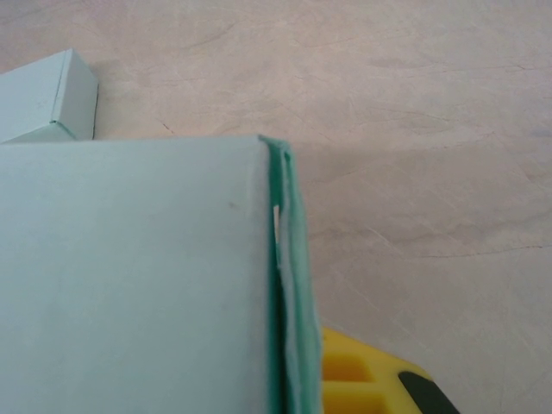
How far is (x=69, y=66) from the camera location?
304 millimetres

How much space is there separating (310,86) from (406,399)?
0.846 feet

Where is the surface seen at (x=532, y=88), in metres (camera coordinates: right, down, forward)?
(0.176, -0.081, 0.227)

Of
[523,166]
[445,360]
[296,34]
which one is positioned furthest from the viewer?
[296,34]

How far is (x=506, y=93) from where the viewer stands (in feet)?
0.752

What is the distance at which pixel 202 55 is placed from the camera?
33.4 cm

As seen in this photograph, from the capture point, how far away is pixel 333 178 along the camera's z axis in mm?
230

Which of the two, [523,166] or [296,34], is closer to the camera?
[523,166]

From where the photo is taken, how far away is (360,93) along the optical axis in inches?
10.26

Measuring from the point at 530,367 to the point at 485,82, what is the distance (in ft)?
0.609

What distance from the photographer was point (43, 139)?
0.274 metres

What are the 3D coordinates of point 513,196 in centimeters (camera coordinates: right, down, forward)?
(14.0, -0.7, 19.5)

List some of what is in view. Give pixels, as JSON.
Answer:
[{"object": "box", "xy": [129, 285]}]

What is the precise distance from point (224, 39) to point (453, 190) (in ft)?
0.854

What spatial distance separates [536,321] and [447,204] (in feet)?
0.239

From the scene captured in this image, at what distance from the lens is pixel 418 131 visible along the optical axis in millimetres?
231

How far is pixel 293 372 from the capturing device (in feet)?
0.207

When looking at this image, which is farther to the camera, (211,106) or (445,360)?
(211,106)
